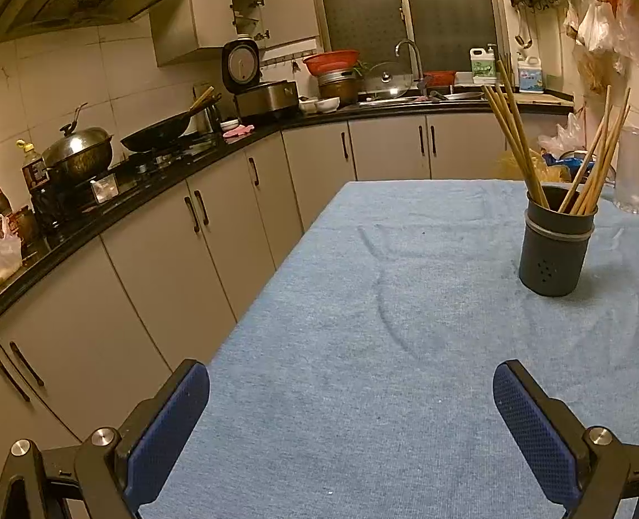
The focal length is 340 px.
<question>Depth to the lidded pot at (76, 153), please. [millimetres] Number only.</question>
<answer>826</answer>
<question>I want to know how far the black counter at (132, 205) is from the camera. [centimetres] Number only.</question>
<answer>85.3</answer>
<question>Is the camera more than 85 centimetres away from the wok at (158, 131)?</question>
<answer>Yes</answer>
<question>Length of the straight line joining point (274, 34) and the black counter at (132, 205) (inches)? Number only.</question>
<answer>64.6</answer>
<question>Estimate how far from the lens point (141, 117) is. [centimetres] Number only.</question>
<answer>139.0</answer>
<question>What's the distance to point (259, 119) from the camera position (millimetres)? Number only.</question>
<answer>1634</answer>
